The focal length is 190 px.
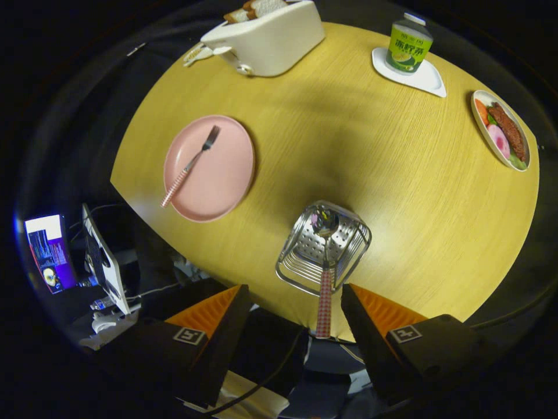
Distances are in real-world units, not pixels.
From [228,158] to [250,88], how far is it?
0.166m

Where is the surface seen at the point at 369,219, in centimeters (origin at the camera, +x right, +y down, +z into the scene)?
(12.7, 1.6, 24.7)

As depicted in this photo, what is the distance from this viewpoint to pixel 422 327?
0.054 metres

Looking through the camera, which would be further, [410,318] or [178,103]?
[178,103]

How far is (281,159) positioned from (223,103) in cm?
18.7

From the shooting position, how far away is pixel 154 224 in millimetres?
395

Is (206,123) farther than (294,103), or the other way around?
(206,123)

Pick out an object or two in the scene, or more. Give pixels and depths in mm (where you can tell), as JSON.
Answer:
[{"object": "white coaster", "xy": [432, 78]}, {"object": "pink plate", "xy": [223, 186], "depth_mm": 308}, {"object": "wire cutlery holder", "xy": [301, 259]}]

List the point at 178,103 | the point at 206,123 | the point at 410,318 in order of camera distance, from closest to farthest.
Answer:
the point at 410,318
the point at 206,123
the point at 178,103

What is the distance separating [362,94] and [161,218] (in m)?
0.487

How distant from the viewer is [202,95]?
12.51 inches

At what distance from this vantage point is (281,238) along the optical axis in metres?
0.292

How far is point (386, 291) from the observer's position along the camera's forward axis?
245mm

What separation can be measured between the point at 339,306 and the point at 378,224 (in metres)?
0.175

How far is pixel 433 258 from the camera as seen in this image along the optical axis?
0.716 feet

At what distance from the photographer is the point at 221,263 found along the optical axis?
0.338 metres

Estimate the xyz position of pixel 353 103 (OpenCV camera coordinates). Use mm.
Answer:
(111, -193, 237)

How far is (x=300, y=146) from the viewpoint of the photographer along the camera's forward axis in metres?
0.269
